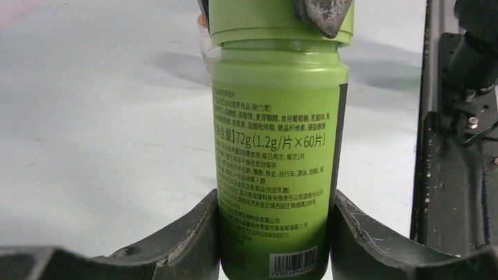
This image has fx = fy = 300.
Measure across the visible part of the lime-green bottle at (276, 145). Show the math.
Real size ≈ 4.5 cm
Opposite edges: (215, 145), (339, 145)
Size in pixels = 339 − 215 = 124 px
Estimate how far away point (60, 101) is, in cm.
41.6
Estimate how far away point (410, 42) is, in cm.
46.6
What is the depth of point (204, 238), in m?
0.094
